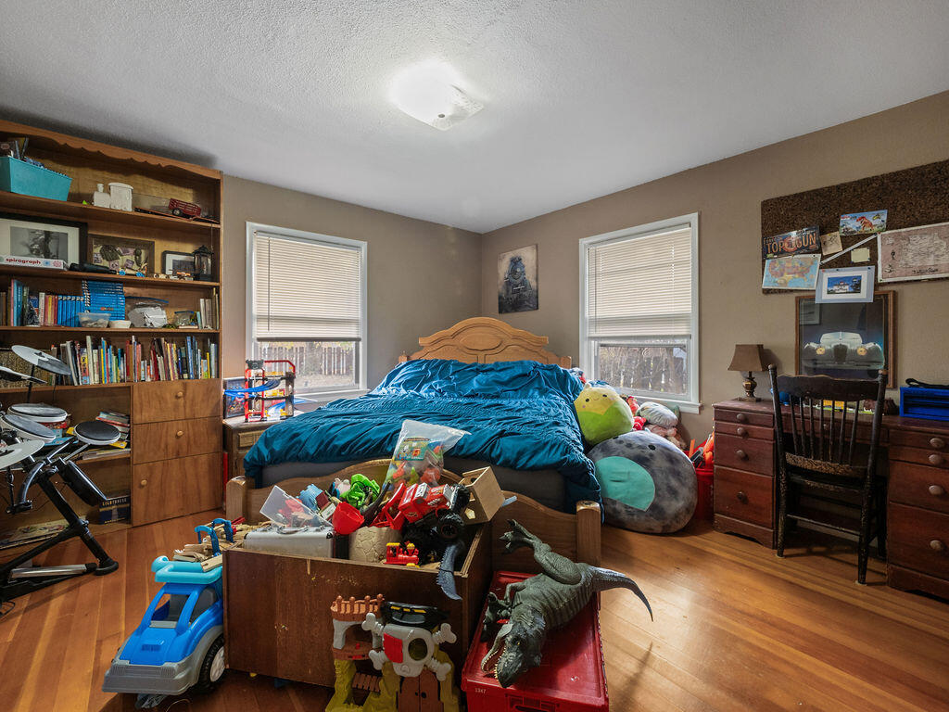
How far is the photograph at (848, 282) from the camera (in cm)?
228.7
